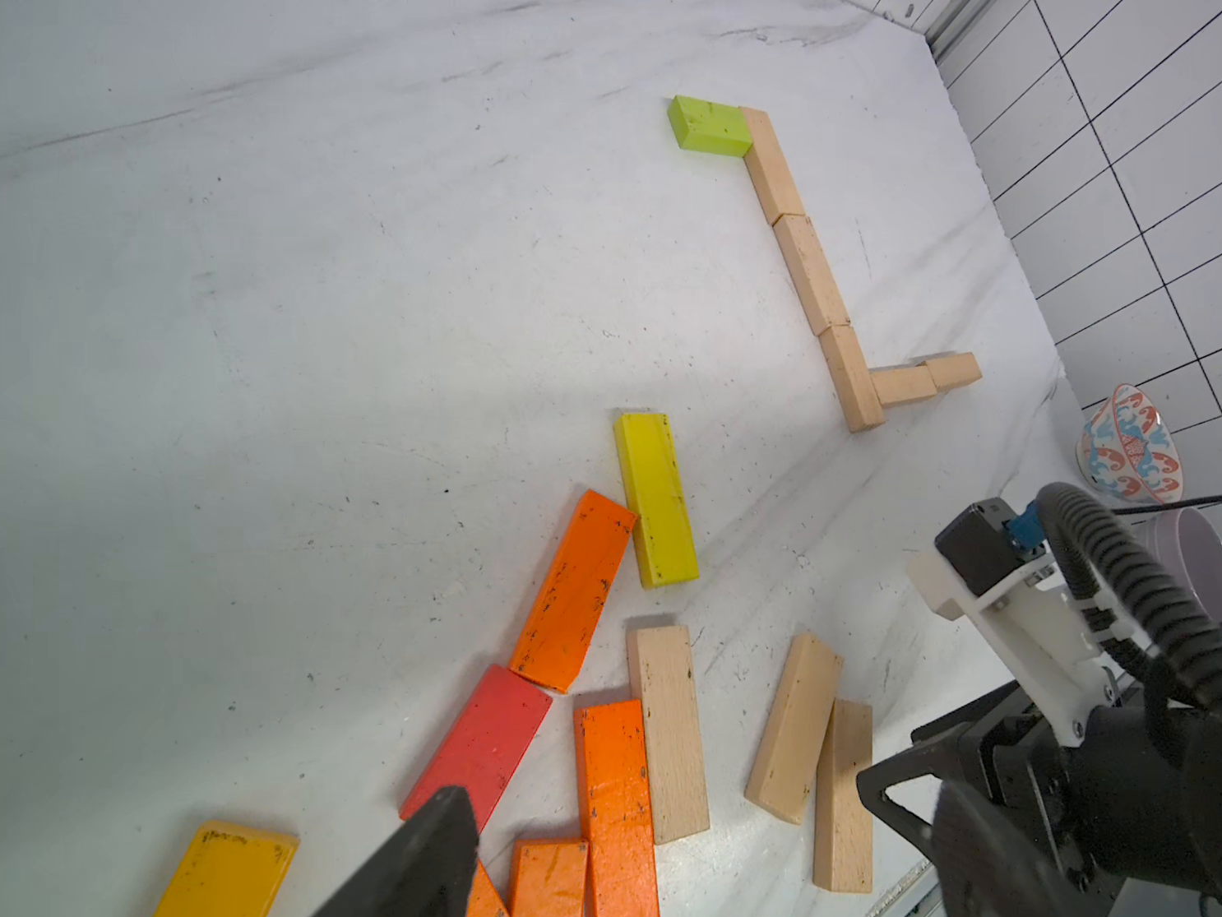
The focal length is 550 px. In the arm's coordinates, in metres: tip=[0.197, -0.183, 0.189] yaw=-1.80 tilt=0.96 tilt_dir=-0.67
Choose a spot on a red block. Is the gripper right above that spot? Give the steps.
Red block: pixel (480, 752)
Where the gripper would land: (486, 761)
Gap right in the picture ≈ -0.003 m
Gap up in the picture ≈ 0.003 m
Picture right, in the arm's axes = (cos(yaw), sin(yaw)) = (cos(-1.80), sin(-1.80)) = (-0.227, -0.974)
Picture up, in the arm's axes = (-sin(yaw), cos(yaw)) = (0.974, -0.227)
Move = gap right * picture right + gap up * picture up = -0.003 * (-0.227, -0.974) + 0.003 * (0.974, -0.227) = (0.004, 0.002) m
Goal = tip + move = (0.197, -0.183) + (0.004, 0.002) = (0.201, -0.181) m
Length of the move = sqrt(0.004^2 + 0.002^2) = 0.004 m
Lined up (within 0.02 m)? 0.004 < 0.02, so yes
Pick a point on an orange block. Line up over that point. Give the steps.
Orange block: pixel (612, 755)
Where the gripper would land: (486, 761)
Gap right in the picture ≈ 0.053 m
Gap up in the picture ≈ 0.001 m
Picture right, in the arm's axes = (cos(yaw), sin(yaw)) = (cos(-1.80), sin(-1.80)) = (-0.227, -0.974)
Picture up, in the arm's axes = (-sin(yaw), cos(yaw)) = (0.974, -0.227)
Move = gap right * picture right + gap up * picture up = 0.053 * (-0.227, -0.974) + 0.001 * (0.974, -0.227) = (-0.011, -0.052) m
Goal = tip + move = (0.197, -0.183) + (-0.011, -0.052) = (0.186, -0.235) m
Length of the move = sqrt((-0.011)^2 + (-0.052)^2) = 0.053 m
Lined up before moving (within 0.02 m)? 0.053 >= 0.02, so no
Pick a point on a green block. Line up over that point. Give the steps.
Green block: pixel (710, 125)
Where the gripper would land: (486, 761)
Gap right in the picture ≈ 0.106 m
Gap up in the picture ≈ 0.392 m
Picture right, in the arm's axes = (cos(yaw), sin(yaw)) = (cos(-1.80), sin(-1.80)) = (-0.227, -0.974)
Picture up, in the arm's axes = (-sin(yaw), cos(yaw)) = (0.974, -0.227)
Move = gap right * picture right + gap up * picture up = 0.106 * (-0.227, -0.974) + 0.392 * (0.974, -0.227) = (0.358, -0.192) m
Goal = tip + move = (0.197, -0.183) + (0.358, -0.192) = (0.555, -0.375) m
Length of the move = sqrt(0.358^2 + (-0.192)^2) = 0.406 m
Lined up before moving (within 0.02 m)? 0.406 >= 0.02, so no
